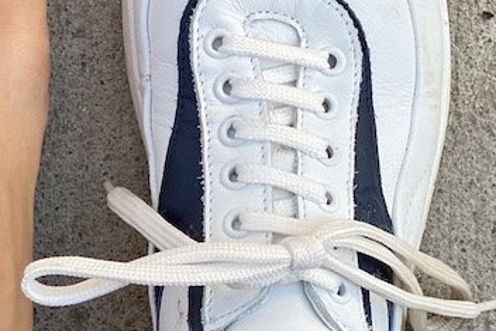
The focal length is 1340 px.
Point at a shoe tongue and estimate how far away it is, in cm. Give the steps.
Location: (278, 111)
Endpoints: (274, 19), (288, 216)
Span in pixels = √((288 − 274)² + (216 − 19)²) = 197 px
Physical span ≈ 6.6 cm
Depth = focal length × physical span ÷ span in pixels = 1340 × 6.6 ÷ 197 = 44.9 cm
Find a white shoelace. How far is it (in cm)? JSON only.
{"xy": [259, 265], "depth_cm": 41.1}
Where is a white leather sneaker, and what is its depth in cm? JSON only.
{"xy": [278, 107], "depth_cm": 45.0}
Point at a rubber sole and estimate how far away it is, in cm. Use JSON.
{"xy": [140, 90], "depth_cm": 45.9}
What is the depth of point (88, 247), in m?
0.470
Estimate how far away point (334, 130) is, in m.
0.453
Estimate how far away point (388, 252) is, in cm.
44.0
